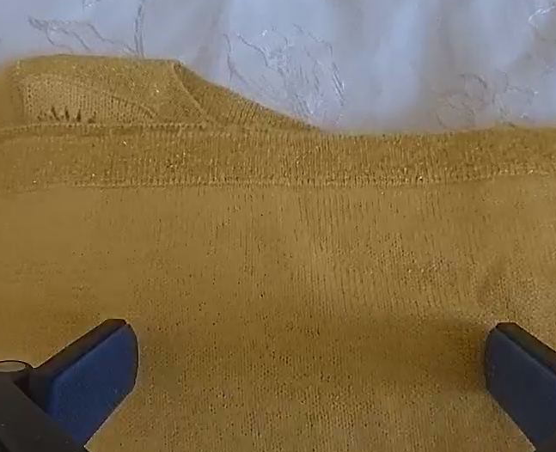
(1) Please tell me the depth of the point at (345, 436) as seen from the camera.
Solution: 15.1 cm
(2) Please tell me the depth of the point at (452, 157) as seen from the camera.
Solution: 17.5 cm
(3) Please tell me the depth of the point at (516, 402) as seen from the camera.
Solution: 12.2 cm
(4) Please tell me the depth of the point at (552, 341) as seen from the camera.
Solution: 15.2 cm
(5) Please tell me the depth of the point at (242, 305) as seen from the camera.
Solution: 16.7 cm
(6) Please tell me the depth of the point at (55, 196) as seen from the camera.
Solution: 18.4 cm
